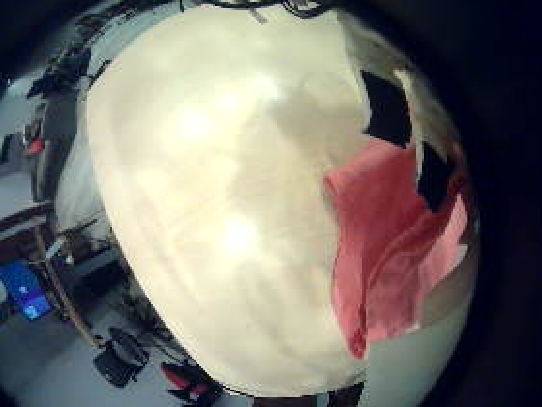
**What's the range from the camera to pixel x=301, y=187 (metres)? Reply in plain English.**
I'd estimate 0.110 m.

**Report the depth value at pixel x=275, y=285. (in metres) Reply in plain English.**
It's about 0.117 m away.

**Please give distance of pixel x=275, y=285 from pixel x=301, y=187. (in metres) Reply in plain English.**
My estimate is 0.084 m.

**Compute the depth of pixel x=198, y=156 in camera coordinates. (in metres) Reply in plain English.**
Around 0.106 m.

